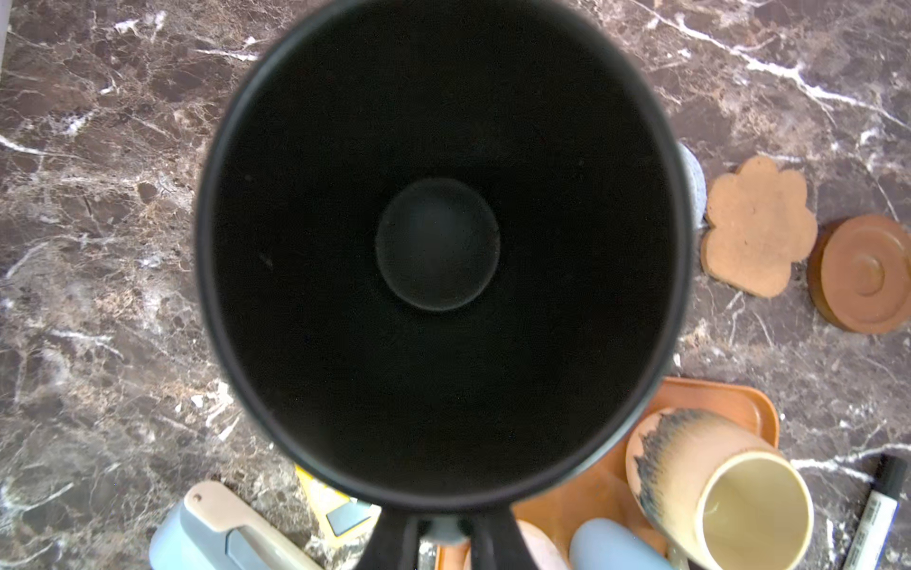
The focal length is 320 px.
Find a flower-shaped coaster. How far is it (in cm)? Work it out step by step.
Position in the image: (760, 236)
Edge pixels: (732, 285), (781, 171)
Span in pixels = √((781 - 732)² + (285 - 171)²) = 124 px
True span ≈ 11.6 cm
Depth = focal length · true span / span in pixels = 320 · 11.6 / 124 = 29.9 cm
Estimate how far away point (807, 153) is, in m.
0.321
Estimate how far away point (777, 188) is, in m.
0.310
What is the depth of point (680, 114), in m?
0.312
